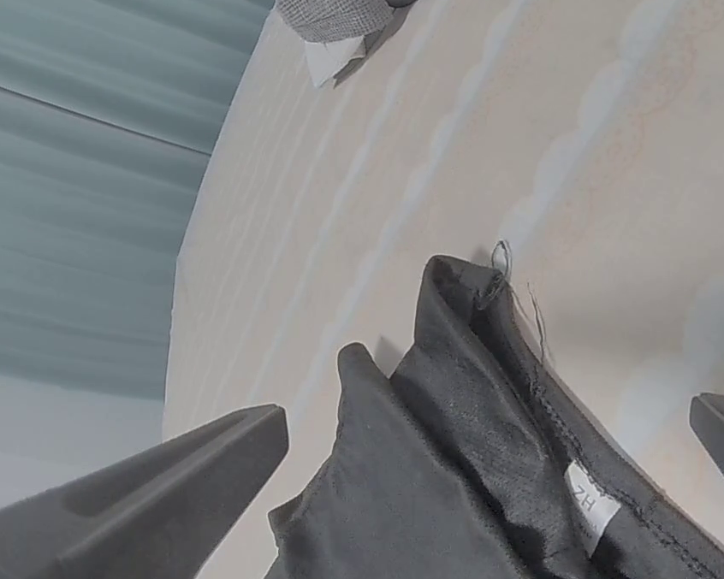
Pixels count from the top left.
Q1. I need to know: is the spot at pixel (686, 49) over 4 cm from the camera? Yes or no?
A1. Yes.

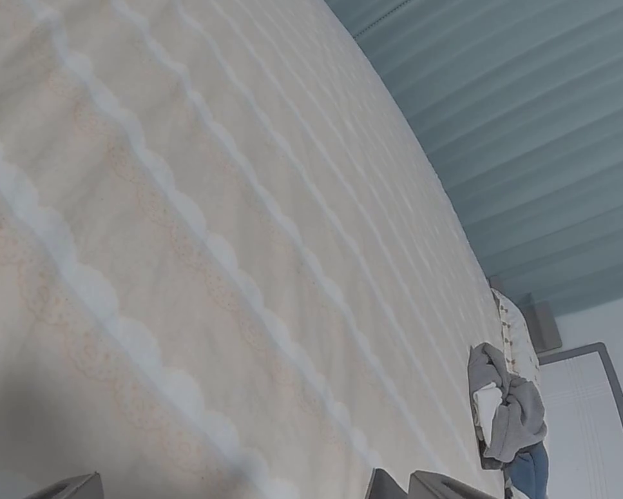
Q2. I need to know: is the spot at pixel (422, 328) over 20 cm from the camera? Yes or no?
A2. Yes.

